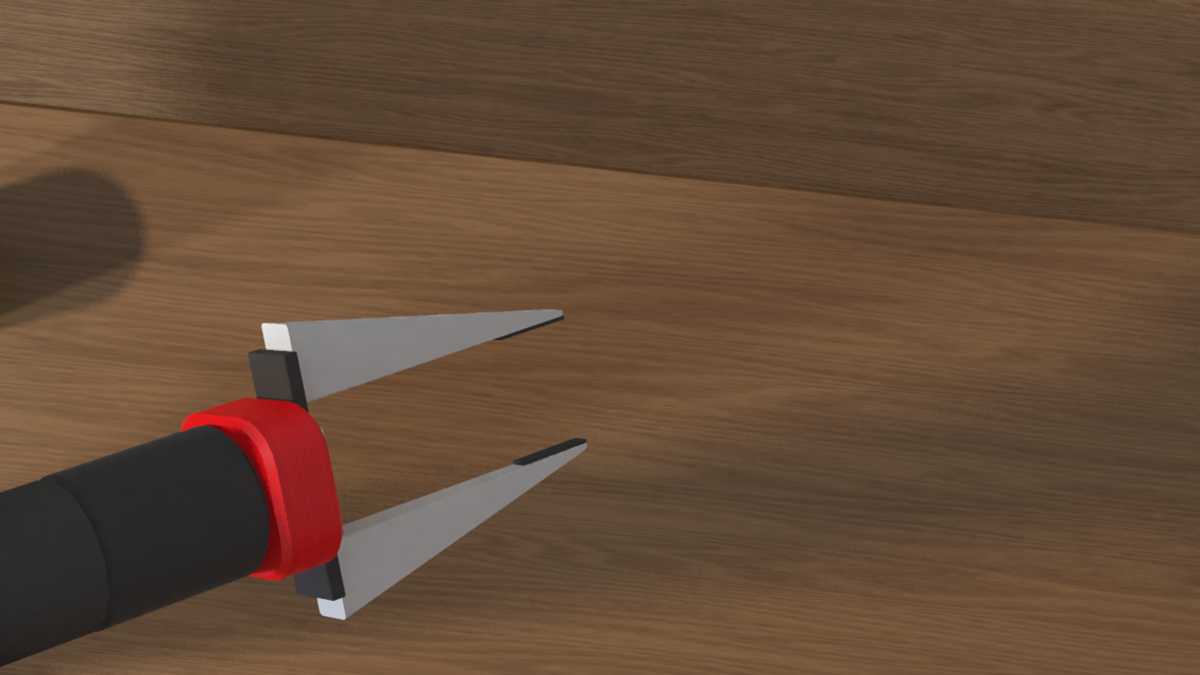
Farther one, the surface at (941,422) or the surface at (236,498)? the surface at (941,422)
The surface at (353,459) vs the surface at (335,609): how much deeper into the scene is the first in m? 0.42 metres
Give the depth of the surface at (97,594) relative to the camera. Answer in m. 0.87 metres
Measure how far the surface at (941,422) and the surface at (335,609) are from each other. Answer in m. 0.50 metres
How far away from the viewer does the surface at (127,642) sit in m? 1.38 metres
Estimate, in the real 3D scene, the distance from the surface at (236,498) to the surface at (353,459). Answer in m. 0.48 metres
